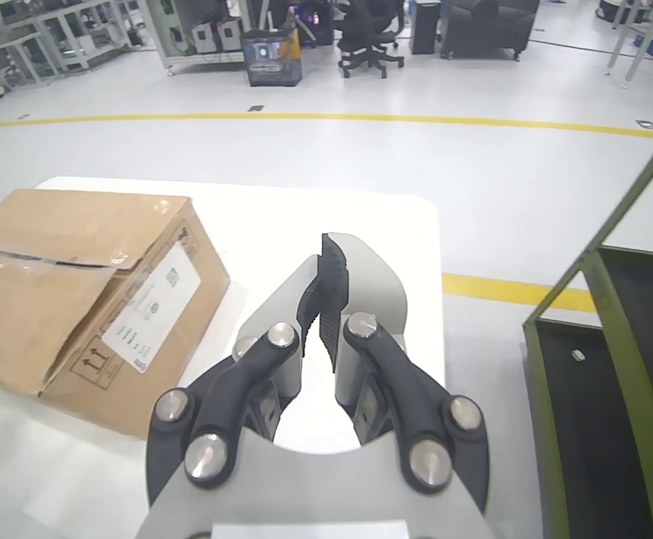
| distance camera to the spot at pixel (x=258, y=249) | 51 cm. |
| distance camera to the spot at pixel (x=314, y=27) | 328 cm. |
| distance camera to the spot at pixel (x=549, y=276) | 116 cm. |
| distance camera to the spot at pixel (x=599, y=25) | 356 cm. |
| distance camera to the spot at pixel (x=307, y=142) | 196 cm. |
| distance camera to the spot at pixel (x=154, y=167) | 190 cm. |
